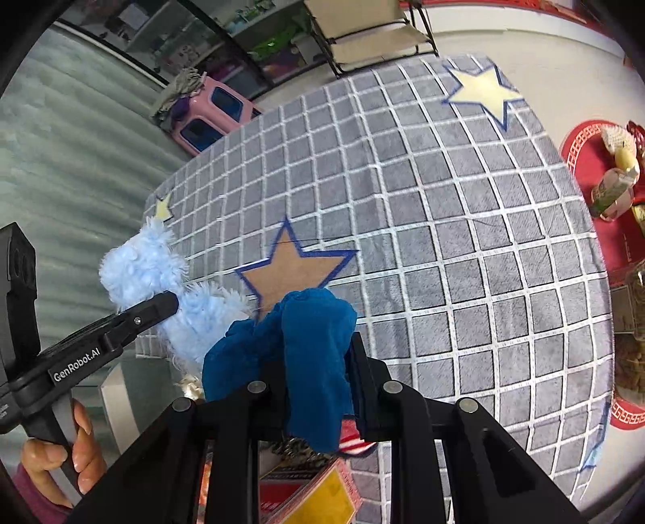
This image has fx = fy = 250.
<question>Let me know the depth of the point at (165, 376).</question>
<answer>approximately 33.5cm</answer>
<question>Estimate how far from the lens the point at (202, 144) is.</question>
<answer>approximately 107.4cm</answer>
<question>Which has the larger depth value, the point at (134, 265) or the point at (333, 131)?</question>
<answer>the point at (333, 131)</answer>
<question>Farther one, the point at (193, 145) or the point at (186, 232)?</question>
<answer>the point at (193, 145)</answer>
